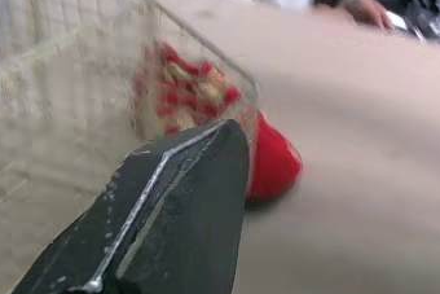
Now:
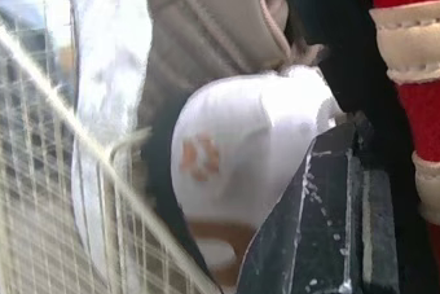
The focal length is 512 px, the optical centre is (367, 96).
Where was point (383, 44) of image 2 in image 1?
moved
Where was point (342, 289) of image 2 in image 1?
moved
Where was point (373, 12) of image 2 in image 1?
moved
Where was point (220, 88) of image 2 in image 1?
out of view
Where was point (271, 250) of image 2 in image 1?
on the gripper
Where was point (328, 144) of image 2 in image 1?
on the gripper
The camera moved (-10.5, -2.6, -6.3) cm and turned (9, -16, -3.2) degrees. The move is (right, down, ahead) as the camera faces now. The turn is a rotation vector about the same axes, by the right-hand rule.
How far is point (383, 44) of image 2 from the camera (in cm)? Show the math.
In image 1: it moved, so can't triangulate
Depth by eye ≈ 7.0 cm
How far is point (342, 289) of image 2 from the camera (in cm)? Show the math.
In image 1: it moved, so can't triangulate
Depth by eye ≈ 5.7 cm
